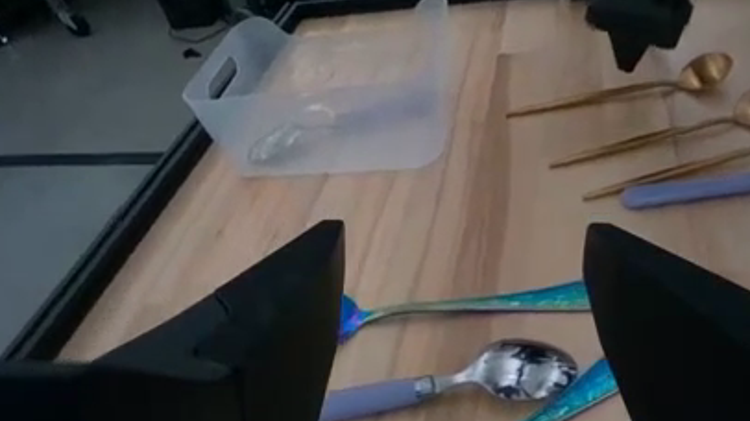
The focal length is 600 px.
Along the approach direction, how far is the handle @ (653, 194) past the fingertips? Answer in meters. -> 0.253 meters
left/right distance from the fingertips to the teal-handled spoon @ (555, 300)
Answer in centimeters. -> 6.5 centimeters to the right
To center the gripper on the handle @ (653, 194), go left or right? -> right
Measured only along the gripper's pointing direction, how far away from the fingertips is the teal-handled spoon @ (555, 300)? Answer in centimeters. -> 19.2 centimeters
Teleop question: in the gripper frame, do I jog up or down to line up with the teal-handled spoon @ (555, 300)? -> down
